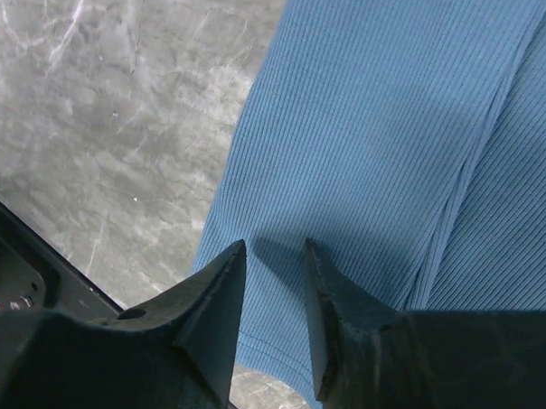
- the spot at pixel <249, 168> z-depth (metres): 0.15
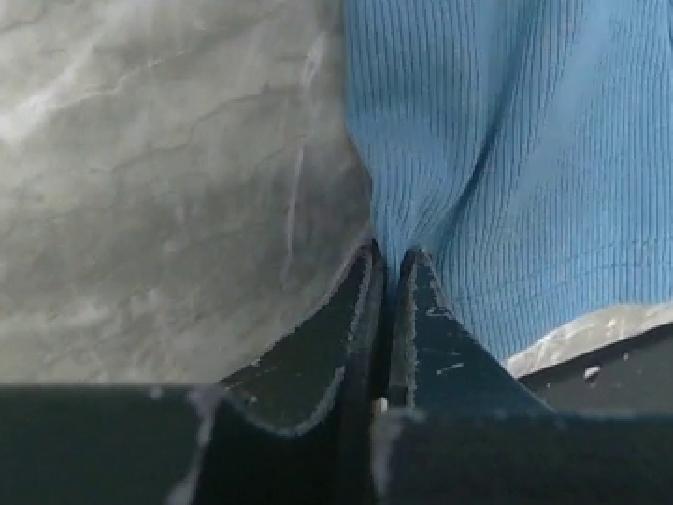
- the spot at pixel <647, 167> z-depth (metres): 0.17
